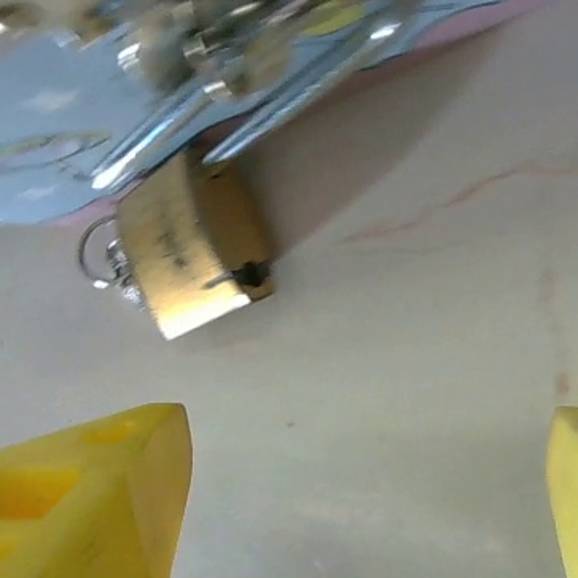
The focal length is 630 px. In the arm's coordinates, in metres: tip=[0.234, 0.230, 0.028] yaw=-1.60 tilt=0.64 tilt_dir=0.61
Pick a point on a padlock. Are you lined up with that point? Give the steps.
Padlock: at (193, 250)
Where the gripper would land, going straight down: (411, 407)
Error right in the image ≈ -0.035 m
Error up in the image ≈ 0.028 m
Image right, in the arm's axes = (cos(yaw), sin(yaw)) = (cos(-1.60), sin(-1.60)) = (-0.029, -1.000)
Image up, in the arm's axes = (-sin(yaw), cos(yaw)) = (1.000, -0.029)
Move = error right × image right + error up × image up = -0.035 × (-0.029, -1.000) + 0.028 × (1.000, -0.029) = (0.029, 0.034) m
Target = tip + move = (0.234, 0.230) + (0.029, 0.034) = (0.263, 0.264) m
Length of the move = √(0.029² + 0.034²) = 0.045 m
Lined up (within 0.02 m)? 0.045 ≥ 0.02, so no
